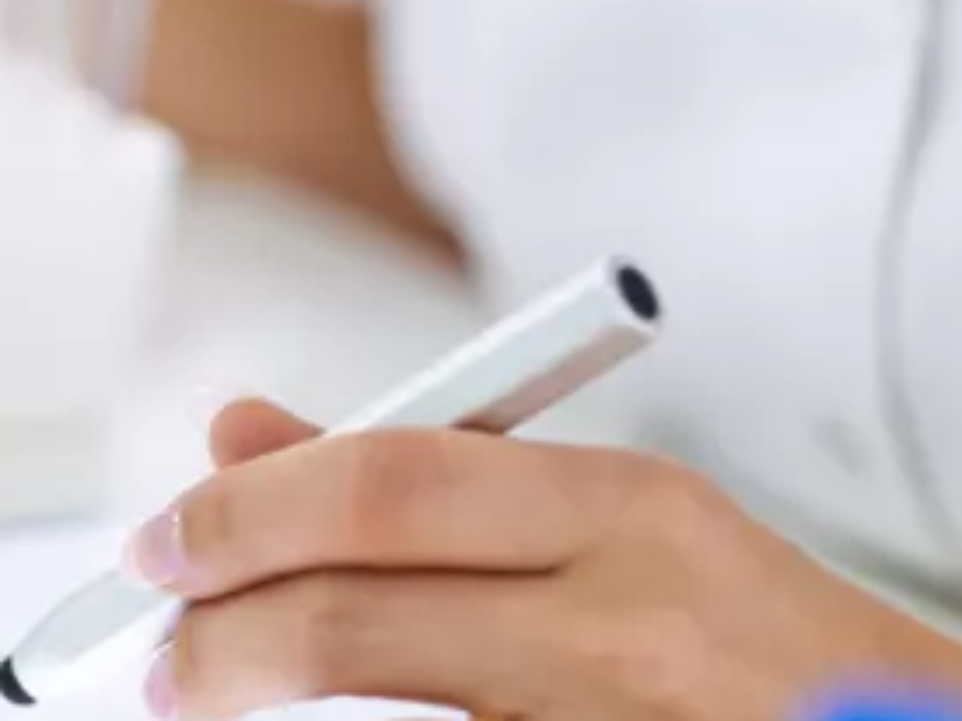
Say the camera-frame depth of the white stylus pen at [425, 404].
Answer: Around 0.677 m
